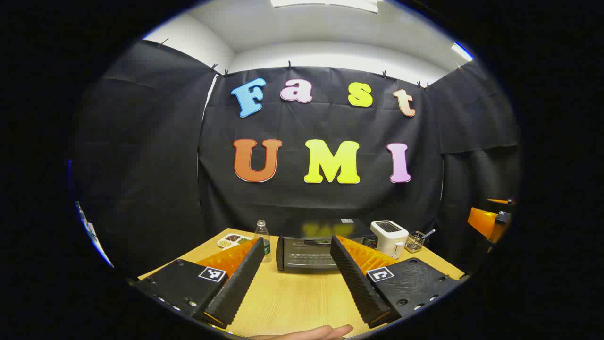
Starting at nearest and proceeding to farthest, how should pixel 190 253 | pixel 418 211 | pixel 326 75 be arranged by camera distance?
pixel 190 253 < pixel 418 211 < pixel 326 75

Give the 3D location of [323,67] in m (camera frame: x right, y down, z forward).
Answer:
(0.184, -0.954, 0.903)

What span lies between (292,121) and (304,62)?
2.247 ft

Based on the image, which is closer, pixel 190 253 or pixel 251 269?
pixel 251 269

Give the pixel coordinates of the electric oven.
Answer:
(316, 250)

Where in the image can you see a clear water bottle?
(262, 230)

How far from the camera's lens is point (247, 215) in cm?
85.7

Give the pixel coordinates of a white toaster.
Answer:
[389, 237]

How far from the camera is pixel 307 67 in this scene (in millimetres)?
907

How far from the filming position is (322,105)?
909 millimetres

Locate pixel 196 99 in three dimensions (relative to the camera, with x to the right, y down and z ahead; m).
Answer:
(-0.666, -0.532, 0.675)

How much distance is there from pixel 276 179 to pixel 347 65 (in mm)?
1227

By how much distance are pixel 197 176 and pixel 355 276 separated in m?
0.993

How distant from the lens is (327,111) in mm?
909

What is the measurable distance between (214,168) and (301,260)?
29.94 inches

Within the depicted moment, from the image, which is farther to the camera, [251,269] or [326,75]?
[326,75]

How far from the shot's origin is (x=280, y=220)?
86.6 centimetres

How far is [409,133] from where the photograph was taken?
80.5 cm

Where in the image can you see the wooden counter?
(292, 297)

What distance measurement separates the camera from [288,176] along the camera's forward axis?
0.884m

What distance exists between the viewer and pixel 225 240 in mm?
604

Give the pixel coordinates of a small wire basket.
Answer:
(415, 241)
